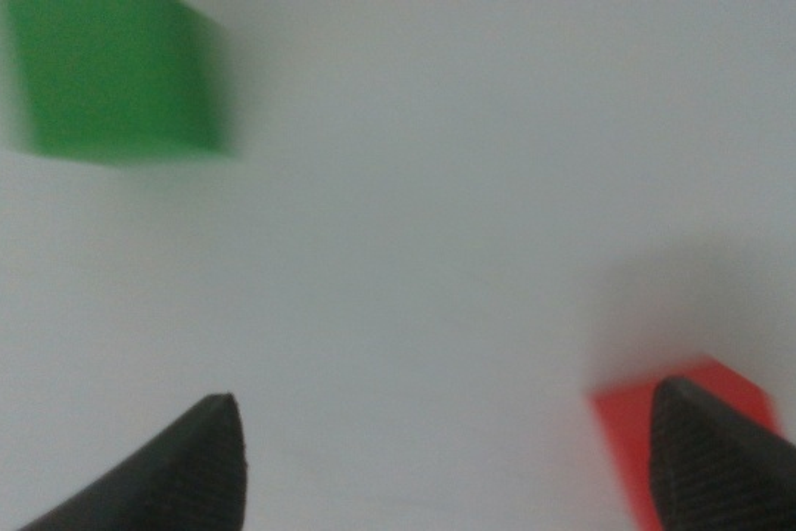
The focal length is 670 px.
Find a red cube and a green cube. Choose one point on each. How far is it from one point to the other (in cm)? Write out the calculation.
Red cube: pixel (630, 424), depth ≈ 23.3 cm
Green cube: pixel (112, 75), depth ≈ 20.1 cm
Offset in the image plane ≈ 19.9 cm
Depth offset = 23.3 - 20.1 = 3.2 cm
Distance = sqrt(offset in the image plane^2 + depth offset^2) = sqrt(19.9^2 + 3.2^2) = 20.2 cm
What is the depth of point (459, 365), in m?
0.253
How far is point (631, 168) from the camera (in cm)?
25.1
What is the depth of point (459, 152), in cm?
24.9
